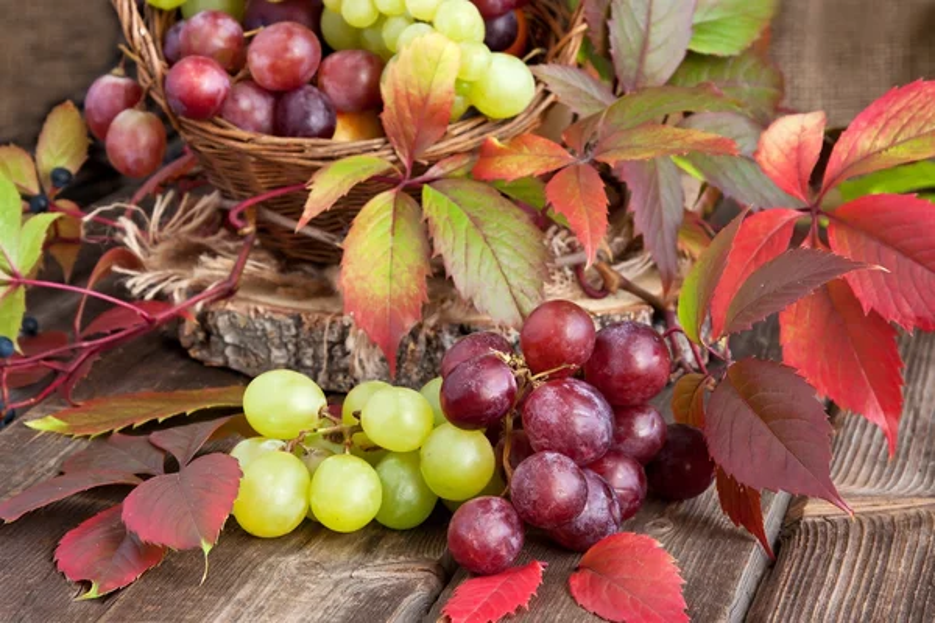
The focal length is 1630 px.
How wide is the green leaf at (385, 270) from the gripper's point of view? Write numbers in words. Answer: three centimetres
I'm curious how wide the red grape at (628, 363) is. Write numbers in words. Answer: two centimetres
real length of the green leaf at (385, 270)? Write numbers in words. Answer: five centimetres
